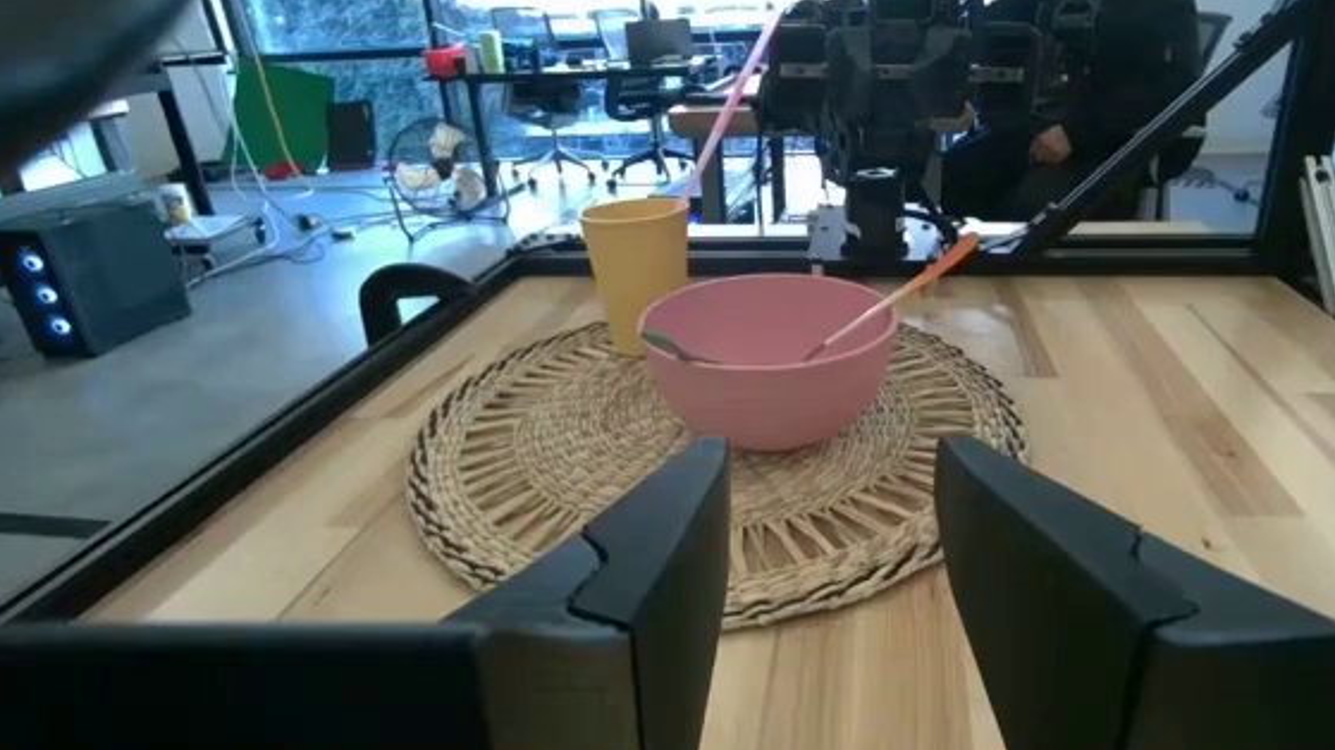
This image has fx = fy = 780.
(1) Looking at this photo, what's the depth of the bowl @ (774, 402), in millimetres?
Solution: The camera is 400 mm from the bowl @ (774, 402).
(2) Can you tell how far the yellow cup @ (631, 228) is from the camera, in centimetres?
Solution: Maybe 53.2 cm.
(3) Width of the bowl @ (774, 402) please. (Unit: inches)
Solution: Around 5.1 in, I'd say.
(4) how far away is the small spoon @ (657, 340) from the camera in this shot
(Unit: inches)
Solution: The depth is 17.7 in.
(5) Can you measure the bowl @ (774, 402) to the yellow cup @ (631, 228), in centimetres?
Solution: I get 19.6 cm.
